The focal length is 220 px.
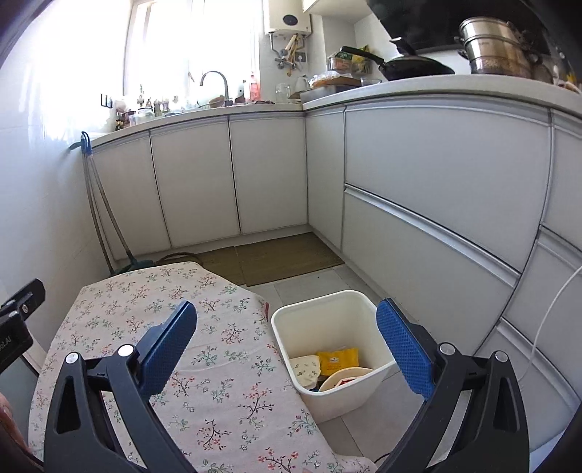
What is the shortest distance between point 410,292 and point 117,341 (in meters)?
0.820

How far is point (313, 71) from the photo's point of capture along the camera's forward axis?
1353 mm

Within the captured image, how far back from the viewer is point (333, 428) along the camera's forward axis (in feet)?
1.365

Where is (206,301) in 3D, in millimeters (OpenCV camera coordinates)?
(-196, 149, 514)

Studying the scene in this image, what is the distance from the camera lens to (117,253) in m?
1.032

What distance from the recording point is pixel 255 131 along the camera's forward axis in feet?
3.413

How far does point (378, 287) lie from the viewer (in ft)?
2.754

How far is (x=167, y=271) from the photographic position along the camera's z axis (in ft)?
1.992

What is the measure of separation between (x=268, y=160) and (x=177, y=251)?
71.9cm

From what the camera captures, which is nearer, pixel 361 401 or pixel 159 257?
pixel 361 401

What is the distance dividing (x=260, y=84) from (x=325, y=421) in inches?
75.48

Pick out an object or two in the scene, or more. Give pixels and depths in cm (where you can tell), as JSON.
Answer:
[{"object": "sink tap", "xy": [226, 95], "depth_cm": 123.5}, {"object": "pale floral wrapper", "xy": [307, 368], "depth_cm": 48.7}, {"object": "white cabinets", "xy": [437, 175], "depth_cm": 45.1}, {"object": "steel pot", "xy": [498, 47]}, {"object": "mop handle", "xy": [110, 211], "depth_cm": 77.6}, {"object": "brown mat", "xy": [269, 260], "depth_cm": 116.2}]

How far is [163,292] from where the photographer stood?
528 mm

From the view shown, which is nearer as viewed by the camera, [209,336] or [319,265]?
[209,336]

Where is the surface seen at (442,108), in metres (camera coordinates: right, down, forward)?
(0.370, -0.312, 0.365)

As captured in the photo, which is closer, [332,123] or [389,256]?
[389,256]

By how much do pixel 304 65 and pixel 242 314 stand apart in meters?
1.814

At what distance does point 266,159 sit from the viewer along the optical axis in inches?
44.10
